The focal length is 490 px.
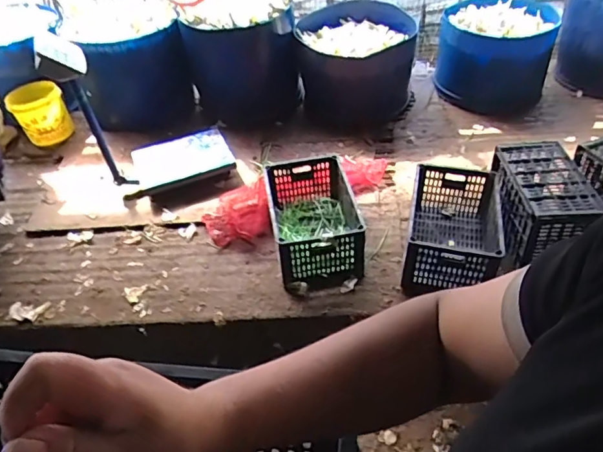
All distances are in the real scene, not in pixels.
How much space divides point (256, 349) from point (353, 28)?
154.5 cm

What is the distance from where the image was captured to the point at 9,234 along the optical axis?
200.2 cm

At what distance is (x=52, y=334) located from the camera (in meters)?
1.593

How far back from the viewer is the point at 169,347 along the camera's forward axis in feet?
5.415

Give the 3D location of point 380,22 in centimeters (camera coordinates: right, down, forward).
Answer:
(36.3, -93.0, 223.2)

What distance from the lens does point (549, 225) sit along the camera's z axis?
135.1 centimetres

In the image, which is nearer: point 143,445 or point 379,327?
point 143,445

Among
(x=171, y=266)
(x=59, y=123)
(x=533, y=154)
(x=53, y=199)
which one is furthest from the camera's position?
(x=59, y=123)

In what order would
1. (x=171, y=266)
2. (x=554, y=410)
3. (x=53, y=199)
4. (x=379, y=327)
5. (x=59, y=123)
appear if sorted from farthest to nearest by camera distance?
(x=59, y=123), (x=53, y=199), (x=171, y=266), (x=379, y=327), (x=554, y=410)

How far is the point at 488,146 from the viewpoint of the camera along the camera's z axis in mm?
2021

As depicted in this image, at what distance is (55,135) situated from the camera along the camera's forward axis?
92.99 inches

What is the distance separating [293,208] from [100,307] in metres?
0.759

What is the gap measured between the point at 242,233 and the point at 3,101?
4.472 ft

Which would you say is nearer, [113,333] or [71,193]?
[113,333]

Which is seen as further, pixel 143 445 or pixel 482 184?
pixel 482 184

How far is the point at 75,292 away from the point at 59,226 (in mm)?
370

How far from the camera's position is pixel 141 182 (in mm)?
2077

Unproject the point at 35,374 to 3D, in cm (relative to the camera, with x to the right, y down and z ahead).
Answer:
(-13.1, 7.3, 24.7)

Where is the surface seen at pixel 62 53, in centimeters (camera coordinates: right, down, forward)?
(-81.8, -59.3, 172.0)

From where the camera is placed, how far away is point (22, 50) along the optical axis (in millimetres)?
2223

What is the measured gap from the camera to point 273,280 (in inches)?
66.27

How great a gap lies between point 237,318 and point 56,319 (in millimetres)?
610

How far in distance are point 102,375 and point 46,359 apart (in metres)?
0.028
